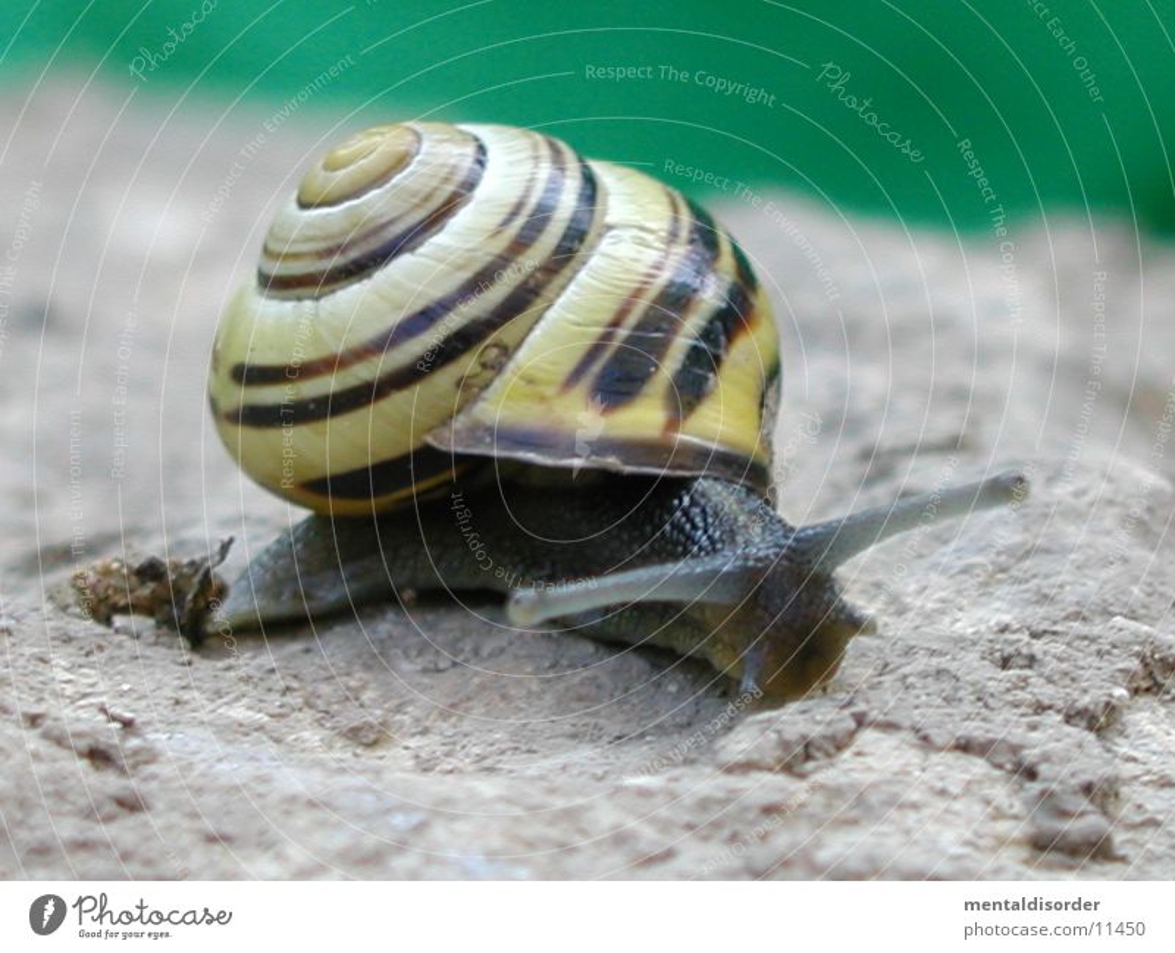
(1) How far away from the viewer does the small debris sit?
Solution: 8.3 centimetres
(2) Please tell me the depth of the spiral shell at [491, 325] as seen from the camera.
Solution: 7.7 centimetres
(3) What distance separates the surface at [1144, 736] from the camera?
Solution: 7.0 centimetres
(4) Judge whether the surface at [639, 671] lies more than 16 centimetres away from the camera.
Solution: No
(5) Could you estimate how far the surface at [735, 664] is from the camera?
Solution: 7.4 centimetres
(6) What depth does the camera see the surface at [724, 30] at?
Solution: 8.4 centimetres
